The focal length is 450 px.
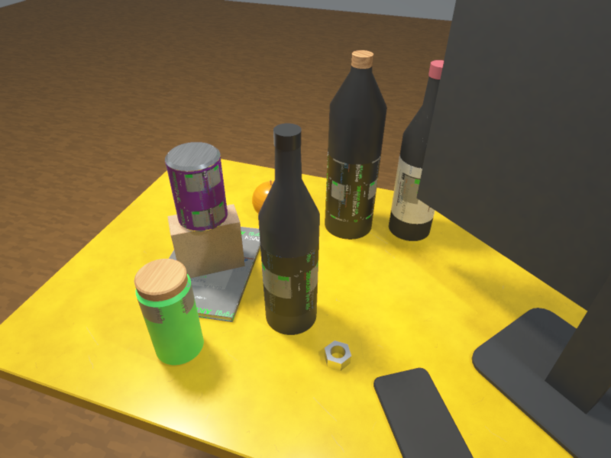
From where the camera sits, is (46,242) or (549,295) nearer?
(549,295)

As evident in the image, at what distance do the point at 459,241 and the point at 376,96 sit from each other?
31.1 cm

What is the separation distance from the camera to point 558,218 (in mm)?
505

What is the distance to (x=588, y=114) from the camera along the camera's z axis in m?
0.439

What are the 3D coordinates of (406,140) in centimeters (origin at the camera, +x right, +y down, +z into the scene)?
(15.8, -13.9, 69.8)

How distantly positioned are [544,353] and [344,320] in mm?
274

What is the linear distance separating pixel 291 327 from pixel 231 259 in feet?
0.515

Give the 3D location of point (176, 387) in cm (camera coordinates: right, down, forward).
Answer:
(-16.5, 20.3, 57.3)

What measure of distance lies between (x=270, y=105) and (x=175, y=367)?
2.449 metres

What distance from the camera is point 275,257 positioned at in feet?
1.794

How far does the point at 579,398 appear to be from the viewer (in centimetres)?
53.7

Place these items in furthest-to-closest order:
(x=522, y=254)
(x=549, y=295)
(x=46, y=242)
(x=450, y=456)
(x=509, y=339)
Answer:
(x=46, y=242)
(x=549, y=295)
(x=509, y=339)
(x=522, y=254)
(x=450, y=456)

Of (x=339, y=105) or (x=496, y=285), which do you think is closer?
(x=339, y=105)

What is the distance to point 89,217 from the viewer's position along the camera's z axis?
1.936 metres

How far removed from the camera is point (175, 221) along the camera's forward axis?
669 mm

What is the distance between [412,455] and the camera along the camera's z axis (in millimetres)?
501

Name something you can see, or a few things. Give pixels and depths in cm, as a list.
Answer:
- jar (169, 311): 52.6 cm
- can (197, 185): 59.7 cm
- bottle (289, 240): 52.5 cm

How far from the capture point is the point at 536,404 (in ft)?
1.796
